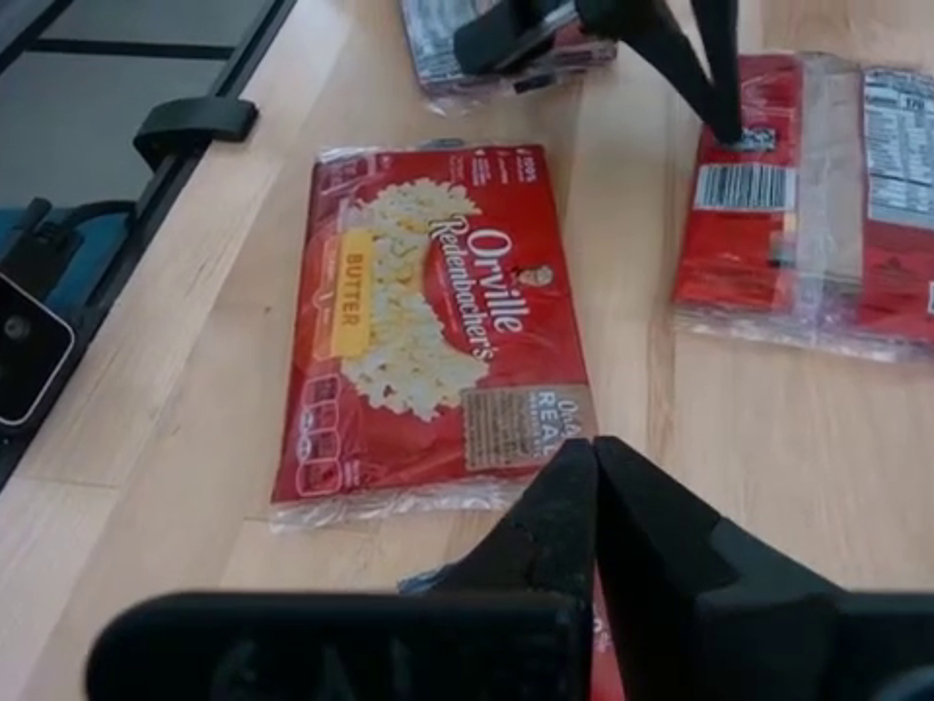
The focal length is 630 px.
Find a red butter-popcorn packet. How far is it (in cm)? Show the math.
Pixel: (438, 400)
Edges: (295, 339), (577, 330)
Size in pixels = sqrt((577 - 295)**2 + (339 - 330)**2) = 282 px
True size ~ 10.2 cm
Distance = focal length * true size / size in pixels = 630 * 10.2 / 282 = 22.8 cm
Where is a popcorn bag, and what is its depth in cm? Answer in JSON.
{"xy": [820, 259], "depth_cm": 24.5}
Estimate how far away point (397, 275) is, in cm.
24.0
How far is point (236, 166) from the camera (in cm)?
30.1
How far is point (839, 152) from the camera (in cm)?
27.7
